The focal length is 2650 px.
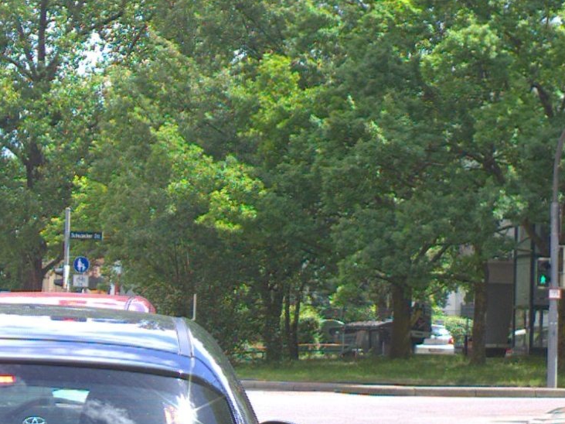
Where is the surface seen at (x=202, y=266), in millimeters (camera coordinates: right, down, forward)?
(-2160, 1467, 72051)

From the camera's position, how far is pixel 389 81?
192ft

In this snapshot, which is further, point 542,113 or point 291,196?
point 291,196

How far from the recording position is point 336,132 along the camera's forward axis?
211 ft

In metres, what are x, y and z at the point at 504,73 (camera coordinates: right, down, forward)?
(5.51, -3.42, 66.63)

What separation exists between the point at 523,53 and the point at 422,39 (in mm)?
3517

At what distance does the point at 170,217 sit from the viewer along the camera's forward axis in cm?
7087

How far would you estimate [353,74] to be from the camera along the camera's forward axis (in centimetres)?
6580

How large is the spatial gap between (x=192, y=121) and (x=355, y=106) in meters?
3.99

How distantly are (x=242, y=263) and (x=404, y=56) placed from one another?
1130 cm

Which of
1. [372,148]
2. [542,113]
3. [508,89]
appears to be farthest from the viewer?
[508,89]

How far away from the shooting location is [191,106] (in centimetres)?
7302

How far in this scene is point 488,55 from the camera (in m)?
57.2

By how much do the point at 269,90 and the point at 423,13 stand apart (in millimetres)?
6542

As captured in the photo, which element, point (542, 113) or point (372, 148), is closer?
point (542, 113)

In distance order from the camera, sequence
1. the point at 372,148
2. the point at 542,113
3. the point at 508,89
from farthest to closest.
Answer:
the point at 508,89
the point at 372,148
the point at 542,113

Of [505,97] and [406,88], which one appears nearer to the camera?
[406,88]

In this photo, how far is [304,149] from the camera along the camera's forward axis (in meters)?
66.5

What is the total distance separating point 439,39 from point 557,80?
9.47 ft

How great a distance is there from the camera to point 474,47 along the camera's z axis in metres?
56.5

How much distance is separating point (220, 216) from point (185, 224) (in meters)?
2.55

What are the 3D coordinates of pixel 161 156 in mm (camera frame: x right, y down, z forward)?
(-3413, -1551, 74454)

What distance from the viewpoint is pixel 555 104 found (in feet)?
188
